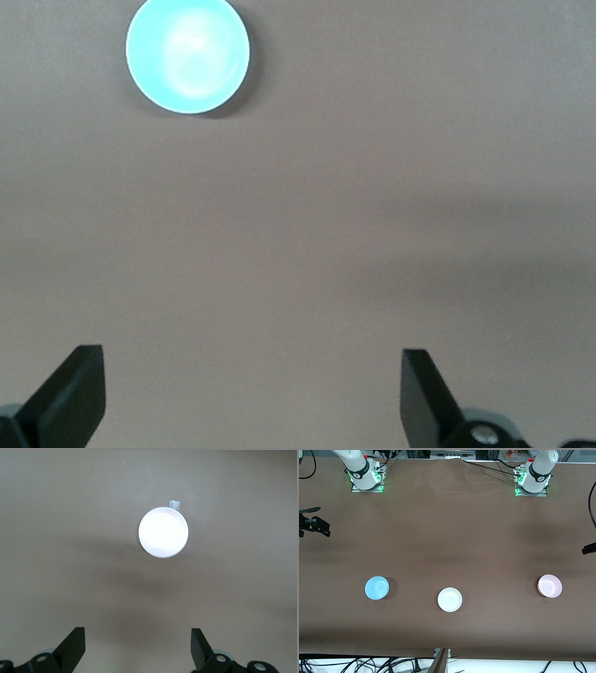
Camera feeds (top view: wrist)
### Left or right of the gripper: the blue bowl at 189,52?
left

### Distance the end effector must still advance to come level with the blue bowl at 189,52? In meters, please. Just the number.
0.382

